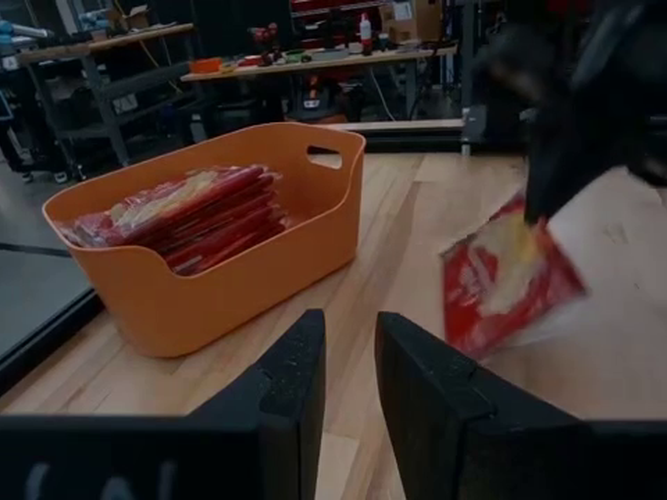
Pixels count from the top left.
depth of pixel [382, 390] ... 96 mm
depth of pixel [578, 95] ... 302 mm
depth of pixel [56, 282] ... 2158 mm
depth of pixel [428, 428] ... 71 mm
